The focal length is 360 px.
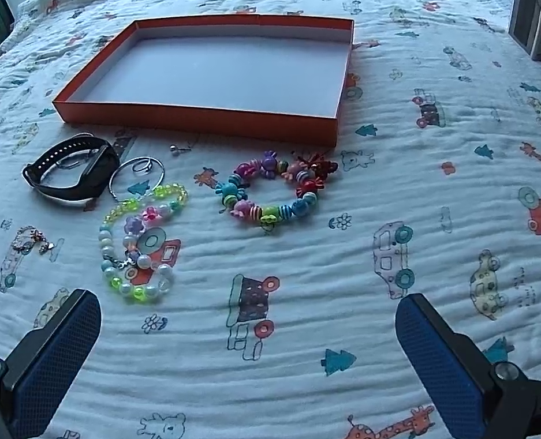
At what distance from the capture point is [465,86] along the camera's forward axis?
315 millimetres

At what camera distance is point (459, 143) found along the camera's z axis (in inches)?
10.66

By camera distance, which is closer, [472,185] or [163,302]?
[163,302]

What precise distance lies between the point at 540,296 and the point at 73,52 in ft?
2.096

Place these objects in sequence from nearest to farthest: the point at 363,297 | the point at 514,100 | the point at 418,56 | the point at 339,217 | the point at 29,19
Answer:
the point at 363,297 → the point at 339,217 → the point at 514,100 → the point at 418,56 → the point at 29,19

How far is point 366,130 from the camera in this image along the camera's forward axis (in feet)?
0.945

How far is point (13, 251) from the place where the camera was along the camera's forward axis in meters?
0.246

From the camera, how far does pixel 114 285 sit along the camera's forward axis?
0.724ft

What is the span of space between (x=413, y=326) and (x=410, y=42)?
0.389 metres

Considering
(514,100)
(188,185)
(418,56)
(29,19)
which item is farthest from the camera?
(29,19)

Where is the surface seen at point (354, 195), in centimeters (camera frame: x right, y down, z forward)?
(6.1, -1.6, 25.1)

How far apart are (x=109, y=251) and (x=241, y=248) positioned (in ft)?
0.309

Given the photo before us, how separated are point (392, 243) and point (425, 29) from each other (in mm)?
336

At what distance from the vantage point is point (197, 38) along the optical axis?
41.3cm

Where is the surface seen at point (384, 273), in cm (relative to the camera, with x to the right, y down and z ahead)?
(7.2, 3.4, 21.4)

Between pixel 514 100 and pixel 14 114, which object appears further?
pixel 14 114

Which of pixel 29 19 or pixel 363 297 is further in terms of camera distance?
pixel 29 19

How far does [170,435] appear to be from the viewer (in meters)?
0.163

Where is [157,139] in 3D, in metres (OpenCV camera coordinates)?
(-0.103, -0.072, 0.307)

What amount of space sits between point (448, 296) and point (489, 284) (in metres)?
0.033

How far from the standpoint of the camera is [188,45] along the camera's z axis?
40.5 cm

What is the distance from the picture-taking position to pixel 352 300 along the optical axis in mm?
206

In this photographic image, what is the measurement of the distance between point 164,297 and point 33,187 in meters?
0.191
